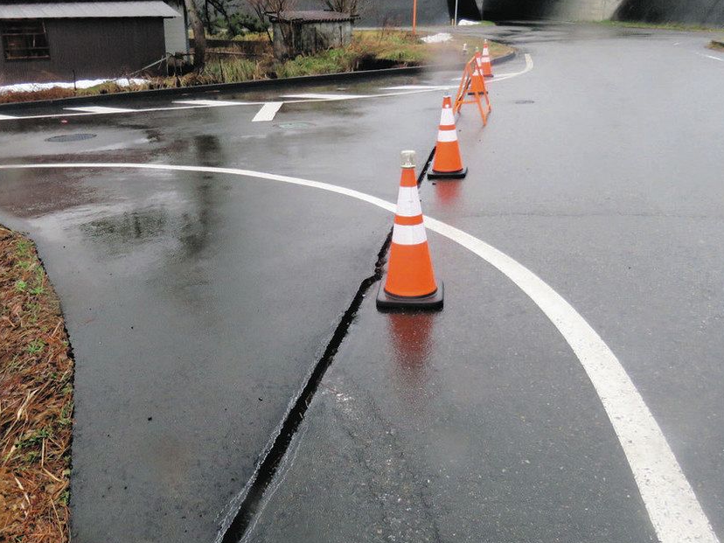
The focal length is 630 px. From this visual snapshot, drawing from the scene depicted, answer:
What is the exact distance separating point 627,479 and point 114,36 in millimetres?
22609

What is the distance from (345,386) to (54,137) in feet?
30.1

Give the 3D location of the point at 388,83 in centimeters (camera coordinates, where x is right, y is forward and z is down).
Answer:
(62, 1503, -448)

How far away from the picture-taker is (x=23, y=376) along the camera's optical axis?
322cm

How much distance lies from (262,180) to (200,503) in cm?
495

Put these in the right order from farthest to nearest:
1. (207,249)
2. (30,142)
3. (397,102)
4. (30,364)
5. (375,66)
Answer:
(375,66), (397,102), (30,142), (207,249), (30,364)

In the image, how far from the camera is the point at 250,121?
10866 millimetres

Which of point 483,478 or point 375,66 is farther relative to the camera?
point 375,66

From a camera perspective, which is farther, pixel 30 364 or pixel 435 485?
pixel 30 364

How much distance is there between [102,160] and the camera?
8283 millimetres

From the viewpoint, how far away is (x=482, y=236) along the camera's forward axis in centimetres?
498

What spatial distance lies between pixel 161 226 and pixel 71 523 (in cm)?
352

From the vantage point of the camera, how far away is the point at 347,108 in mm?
11693

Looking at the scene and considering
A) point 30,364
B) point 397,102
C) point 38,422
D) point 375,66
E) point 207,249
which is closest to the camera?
point 38,422

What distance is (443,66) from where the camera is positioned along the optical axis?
57.0ft

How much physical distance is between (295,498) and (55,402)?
1397 millimetres

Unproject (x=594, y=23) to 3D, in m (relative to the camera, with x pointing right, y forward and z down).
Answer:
(12.64, 35.15, -13.60)

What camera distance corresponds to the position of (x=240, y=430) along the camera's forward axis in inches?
106

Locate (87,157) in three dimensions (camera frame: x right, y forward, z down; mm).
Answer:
(-3815, 8497, -1575)

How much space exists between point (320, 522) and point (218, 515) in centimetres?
37

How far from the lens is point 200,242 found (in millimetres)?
5002

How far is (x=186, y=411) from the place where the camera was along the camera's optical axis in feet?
9.33

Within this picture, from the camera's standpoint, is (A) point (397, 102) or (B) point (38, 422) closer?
(B) point (38, 422)
